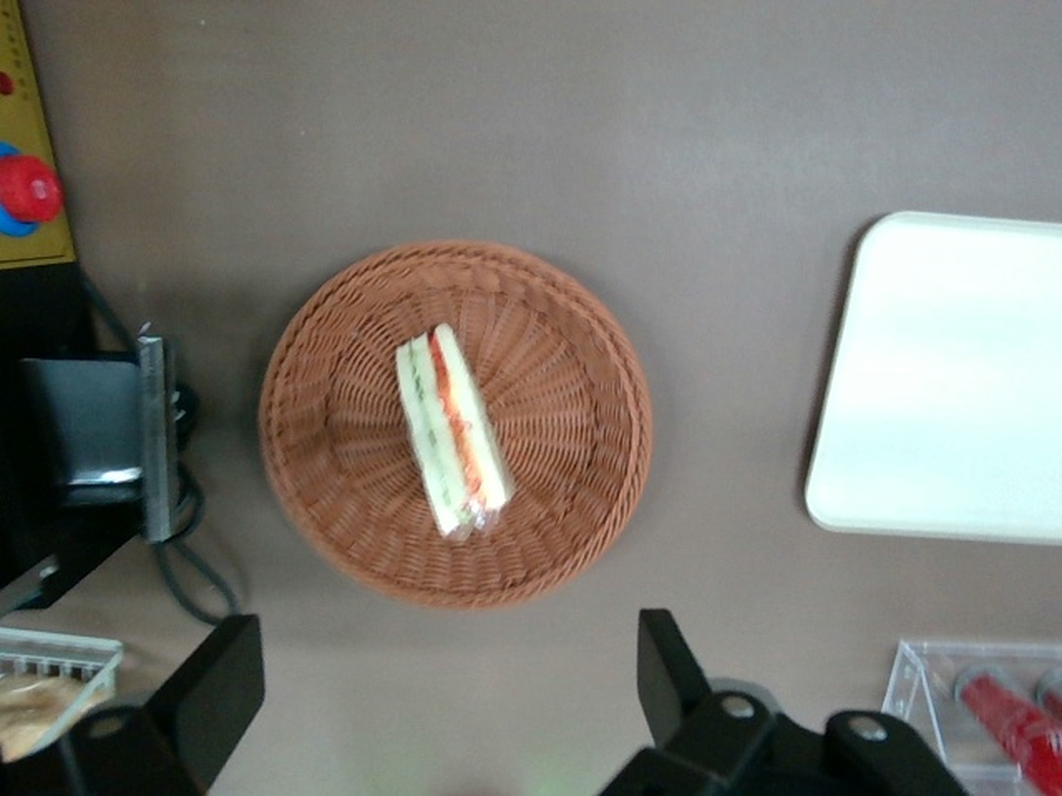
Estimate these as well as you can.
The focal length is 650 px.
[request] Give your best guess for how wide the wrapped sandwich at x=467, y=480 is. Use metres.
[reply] 0.06 metres
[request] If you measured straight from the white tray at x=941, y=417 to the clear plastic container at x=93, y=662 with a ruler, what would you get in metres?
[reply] 0.77 metres
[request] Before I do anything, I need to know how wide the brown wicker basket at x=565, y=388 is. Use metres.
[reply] 0.29 metres
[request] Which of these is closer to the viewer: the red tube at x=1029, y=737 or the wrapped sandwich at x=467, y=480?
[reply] the wrapped sandwich
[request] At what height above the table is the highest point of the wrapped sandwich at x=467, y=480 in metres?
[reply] 0.13 metres
